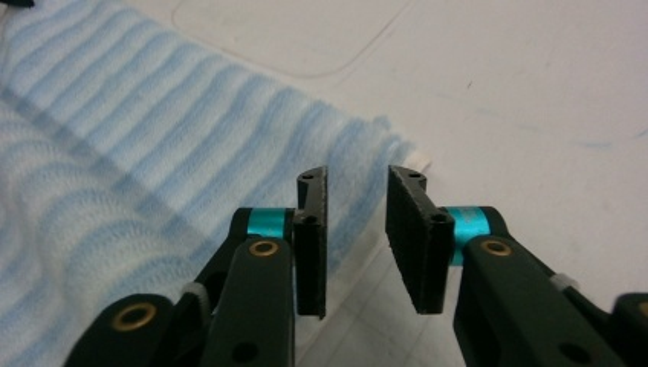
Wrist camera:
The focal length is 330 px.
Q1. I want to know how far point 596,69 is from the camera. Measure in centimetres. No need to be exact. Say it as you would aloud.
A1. sixteen centimetres

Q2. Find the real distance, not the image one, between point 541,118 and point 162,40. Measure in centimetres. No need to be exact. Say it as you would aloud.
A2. twenty-one centimetres

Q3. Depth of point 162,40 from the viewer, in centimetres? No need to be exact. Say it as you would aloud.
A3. twenty centimetres

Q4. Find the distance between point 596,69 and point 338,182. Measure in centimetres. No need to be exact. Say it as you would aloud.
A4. fourteen centimetres

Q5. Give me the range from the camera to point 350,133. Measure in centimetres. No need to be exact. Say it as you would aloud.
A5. thirteen centimetres

